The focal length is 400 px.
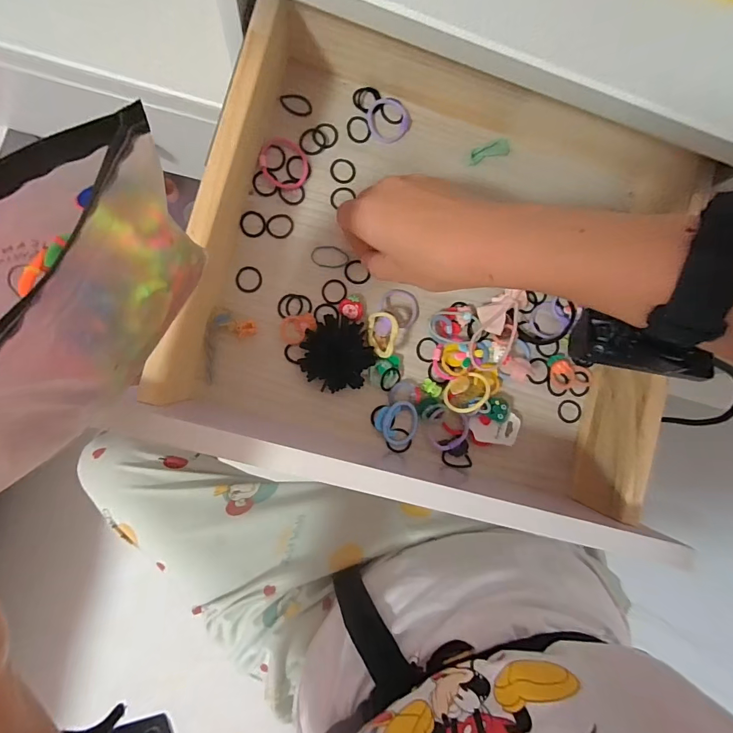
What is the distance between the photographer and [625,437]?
0.991 feet

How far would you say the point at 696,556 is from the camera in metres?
0.628

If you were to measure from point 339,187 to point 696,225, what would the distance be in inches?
9.27

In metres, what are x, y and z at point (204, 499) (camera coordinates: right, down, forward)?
(-0.180, 0.146, 0.440)

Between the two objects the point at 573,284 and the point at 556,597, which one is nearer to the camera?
the point at 573,284

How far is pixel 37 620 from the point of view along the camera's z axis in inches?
31.90

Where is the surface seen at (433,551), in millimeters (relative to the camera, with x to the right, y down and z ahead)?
(65, 183, 405)

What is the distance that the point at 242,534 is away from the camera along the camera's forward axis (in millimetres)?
440

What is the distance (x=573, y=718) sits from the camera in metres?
0.221

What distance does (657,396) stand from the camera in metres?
0.288

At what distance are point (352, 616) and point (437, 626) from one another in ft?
0.245

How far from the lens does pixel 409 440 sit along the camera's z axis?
32.9cm

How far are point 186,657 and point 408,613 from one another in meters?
0.906

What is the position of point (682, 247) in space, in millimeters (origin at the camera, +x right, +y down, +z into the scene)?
(138, -53, 178)

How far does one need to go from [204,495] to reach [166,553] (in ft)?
0.238

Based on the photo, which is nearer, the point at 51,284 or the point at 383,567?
the point at 51,284

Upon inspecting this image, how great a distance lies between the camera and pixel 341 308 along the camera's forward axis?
1.039ft

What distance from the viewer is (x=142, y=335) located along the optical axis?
173mm

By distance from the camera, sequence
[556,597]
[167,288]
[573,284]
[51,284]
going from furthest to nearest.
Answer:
[556,597] → [573,284] → [167,288] → [51,284]

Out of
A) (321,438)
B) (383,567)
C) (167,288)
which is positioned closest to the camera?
(167,288)

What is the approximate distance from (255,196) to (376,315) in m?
0.136

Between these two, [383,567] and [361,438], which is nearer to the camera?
[361,438]

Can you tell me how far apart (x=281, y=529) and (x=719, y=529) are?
0.604m
